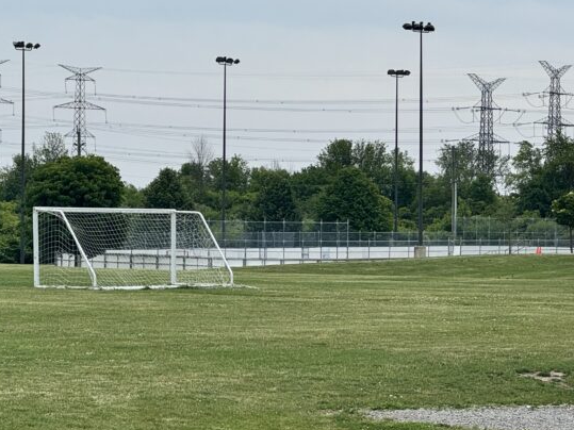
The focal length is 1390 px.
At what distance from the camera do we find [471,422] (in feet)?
61.7

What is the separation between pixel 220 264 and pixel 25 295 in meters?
36.3

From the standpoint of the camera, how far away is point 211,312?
34.2m

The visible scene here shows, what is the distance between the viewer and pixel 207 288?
147ft

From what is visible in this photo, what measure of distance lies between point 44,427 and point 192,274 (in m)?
38.3

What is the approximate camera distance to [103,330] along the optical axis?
2846 cm

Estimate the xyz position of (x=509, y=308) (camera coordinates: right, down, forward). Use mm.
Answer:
(6008, 2516, 37506)

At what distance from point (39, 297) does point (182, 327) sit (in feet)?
32.5

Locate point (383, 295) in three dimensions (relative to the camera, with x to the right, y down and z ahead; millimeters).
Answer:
(2992, 2483, 42982)

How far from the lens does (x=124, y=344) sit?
25941mm

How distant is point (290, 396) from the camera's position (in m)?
20.2

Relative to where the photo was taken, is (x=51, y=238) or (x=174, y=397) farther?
(x=51, y=238)

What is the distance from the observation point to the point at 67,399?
19.1m

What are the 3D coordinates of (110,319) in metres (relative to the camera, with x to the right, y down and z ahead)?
(-3.95, 2.35, 31.26)

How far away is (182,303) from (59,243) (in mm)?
27179

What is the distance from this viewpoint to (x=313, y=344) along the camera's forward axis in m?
26.5

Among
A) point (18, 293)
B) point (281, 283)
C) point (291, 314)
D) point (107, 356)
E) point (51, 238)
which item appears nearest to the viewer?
point (107, 356)

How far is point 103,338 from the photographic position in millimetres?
26687

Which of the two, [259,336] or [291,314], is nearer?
[259,336]

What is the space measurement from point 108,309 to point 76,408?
1613 cm

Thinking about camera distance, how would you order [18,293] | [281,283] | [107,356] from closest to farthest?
1. [107,356]
2. [18,293]
3. [281,283]

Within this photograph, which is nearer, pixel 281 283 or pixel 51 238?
pixel 281 283

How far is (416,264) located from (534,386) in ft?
176
